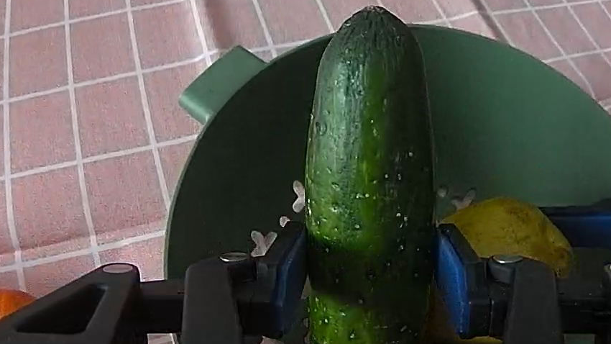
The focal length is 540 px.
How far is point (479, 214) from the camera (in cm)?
19.4
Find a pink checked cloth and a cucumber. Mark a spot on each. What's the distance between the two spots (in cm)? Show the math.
Pink checked cloth: at (86, 2), depth: about 28.2 cm
Cucumber: at (370, 146), depth: about 12.8 cm
Offset across the image: about 18.5 cm
Depth offset = 28.2 - 12.8 = 15.4 cm
Distance = sqrt(offset across the image^2 + depth offset^2) = sqrt(18.5^2 + 15.4^2) = 24.1 cm
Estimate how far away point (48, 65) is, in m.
0.254
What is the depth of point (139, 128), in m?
0.249
